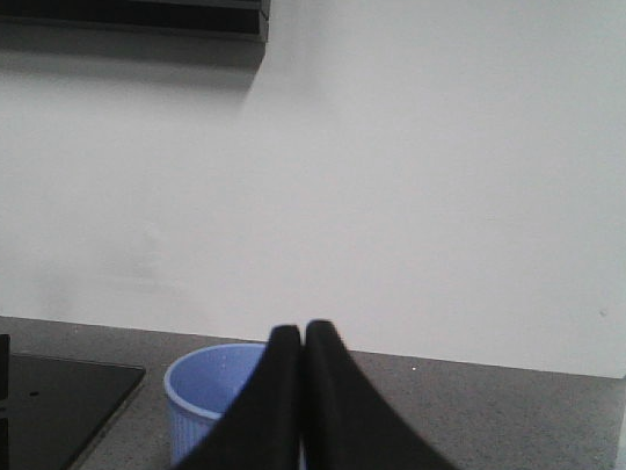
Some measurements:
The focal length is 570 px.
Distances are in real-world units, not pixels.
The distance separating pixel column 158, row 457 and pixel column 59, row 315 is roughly 0.29 metres.
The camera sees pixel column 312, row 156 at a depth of 0.58 metres.
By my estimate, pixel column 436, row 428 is 0.47 metres from the camera.
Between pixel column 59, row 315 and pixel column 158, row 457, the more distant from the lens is pixel column 59, row 315.
